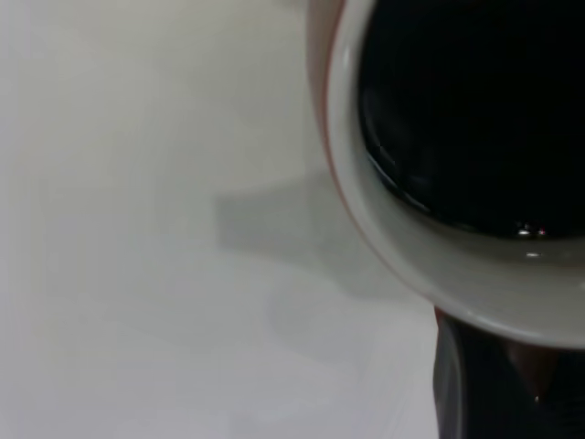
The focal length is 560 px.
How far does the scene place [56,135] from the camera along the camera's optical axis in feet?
0.65

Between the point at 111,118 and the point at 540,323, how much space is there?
0.15 meters

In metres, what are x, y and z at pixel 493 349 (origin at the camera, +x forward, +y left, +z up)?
(0.106, -0.037, -0.023)

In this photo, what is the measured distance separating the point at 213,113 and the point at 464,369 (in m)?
0.12

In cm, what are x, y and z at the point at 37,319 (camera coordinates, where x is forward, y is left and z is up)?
(23.4, 10.8, -3.9)

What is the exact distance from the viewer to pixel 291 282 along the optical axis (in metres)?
0.21

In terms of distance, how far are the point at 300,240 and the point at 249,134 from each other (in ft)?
0.14

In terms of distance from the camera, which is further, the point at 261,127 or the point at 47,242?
the point at 47,242

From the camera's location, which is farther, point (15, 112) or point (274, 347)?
point (274, 347)

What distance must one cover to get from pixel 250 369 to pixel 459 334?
0.446 feet

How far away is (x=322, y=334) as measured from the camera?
223 mm

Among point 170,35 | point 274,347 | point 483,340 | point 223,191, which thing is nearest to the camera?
point 483,340

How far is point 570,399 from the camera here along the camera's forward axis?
0.11 m

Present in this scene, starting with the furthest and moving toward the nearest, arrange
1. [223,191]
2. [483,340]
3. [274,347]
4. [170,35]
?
[274,347]
[223,191]
[170,35]
[483,340]

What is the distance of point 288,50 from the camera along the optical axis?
17.6cm

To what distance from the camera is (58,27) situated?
0.18 m

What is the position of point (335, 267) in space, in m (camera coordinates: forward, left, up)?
(0.209, -0.014, -0.015)

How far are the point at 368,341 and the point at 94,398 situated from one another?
12.5 centimetres

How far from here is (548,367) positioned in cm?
12.2

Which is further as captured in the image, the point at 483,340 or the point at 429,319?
the point at 429,319

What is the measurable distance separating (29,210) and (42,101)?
1.72 inches

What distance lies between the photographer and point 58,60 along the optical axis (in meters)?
0.18

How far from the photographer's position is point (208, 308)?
8.78 inches
